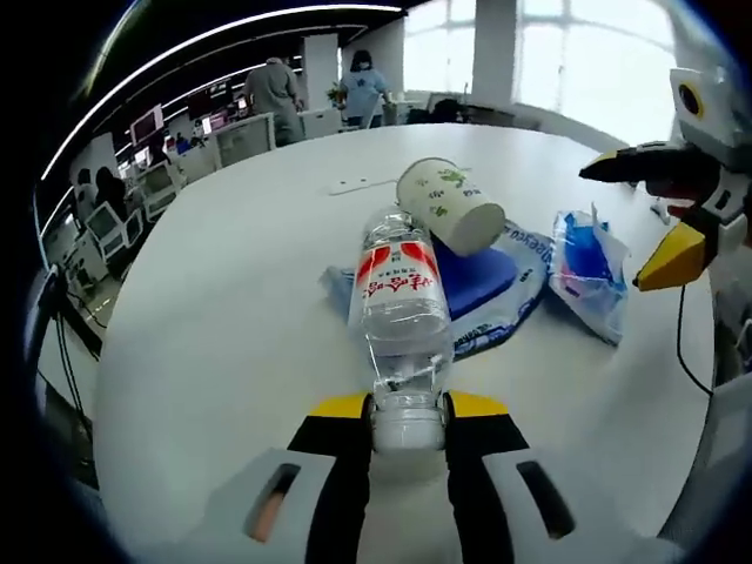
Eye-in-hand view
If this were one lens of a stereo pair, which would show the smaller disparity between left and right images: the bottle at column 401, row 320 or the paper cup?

the paper cup

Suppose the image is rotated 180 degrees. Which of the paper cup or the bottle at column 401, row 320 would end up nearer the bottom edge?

the paper cup

